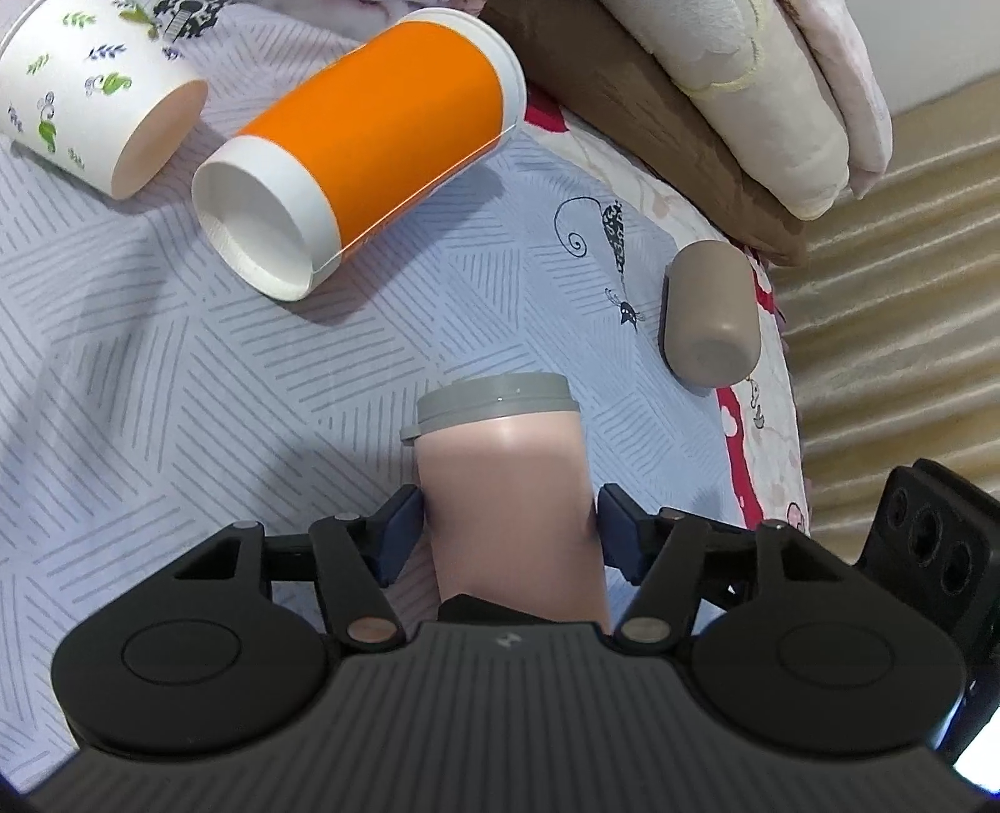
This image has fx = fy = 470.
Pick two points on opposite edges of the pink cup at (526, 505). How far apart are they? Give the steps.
Real span ≈ 5.4 cm
Endpoints: (427, 523), (594, 494)
Span in pixels = √((594 - 427)² + (523 - 494)²) = 169 px
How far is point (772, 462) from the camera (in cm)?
55.5
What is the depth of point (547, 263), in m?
0.277
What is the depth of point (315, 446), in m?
0.156
